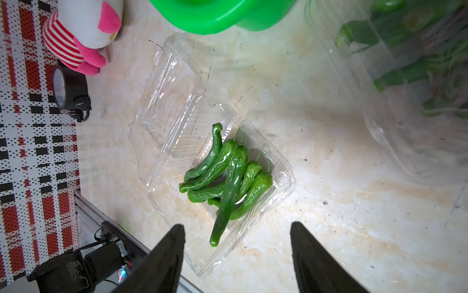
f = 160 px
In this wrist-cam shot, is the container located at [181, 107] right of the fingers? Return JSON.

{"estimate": false}

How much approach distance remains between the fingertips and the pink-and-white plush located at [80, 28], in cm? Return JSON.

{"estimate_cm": 25.7}

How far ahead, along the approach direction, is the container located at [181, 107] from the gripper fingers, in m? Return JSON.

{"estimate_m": 0.195}

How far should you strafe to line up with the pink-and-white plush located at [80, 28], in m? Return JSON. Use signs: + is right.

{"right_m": -0.259}

